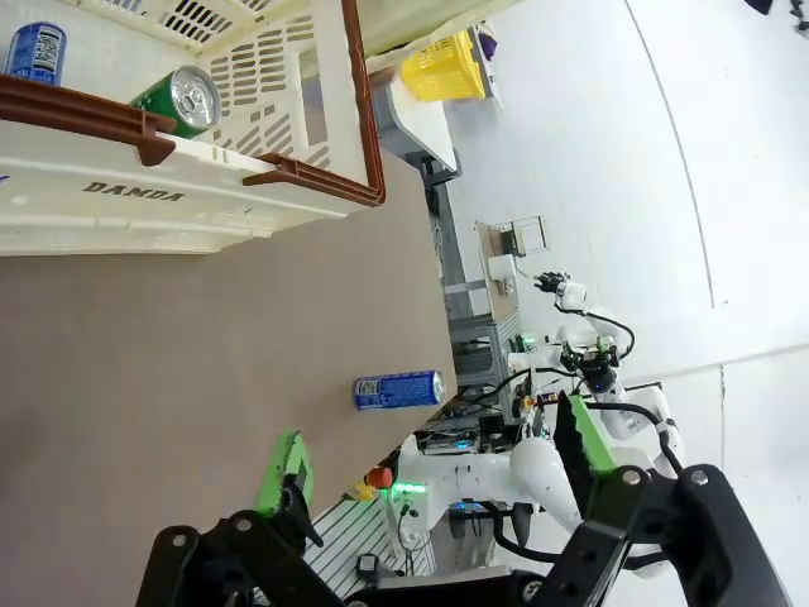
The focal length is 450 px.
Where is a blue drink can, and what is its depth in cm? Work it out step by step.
Position in the image: (398, 391)
Endpoints: (353, 394), (443, 386)
Size in the image = √((443 - 353)² + (394 - 386)²) = 90 px
Real size ≈ 13.9 cm
Depth = focal length · real size / size in the image = 450 · 13.9 / 90 = 69.5 cm
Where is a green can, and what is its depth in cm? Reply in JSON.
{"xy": [183, 100], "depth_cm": 25.1}
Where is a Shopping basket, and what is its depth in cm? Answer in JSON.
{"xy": [242, 190], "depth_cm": 25.6}
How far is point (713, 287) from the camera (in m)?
3.60
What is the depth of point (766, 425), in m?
3.47
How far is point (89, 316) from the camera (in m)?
0.30
